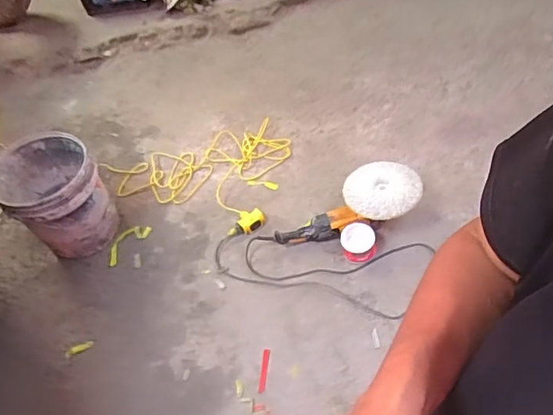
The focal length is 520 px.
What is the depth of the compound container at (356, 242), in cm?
162.7
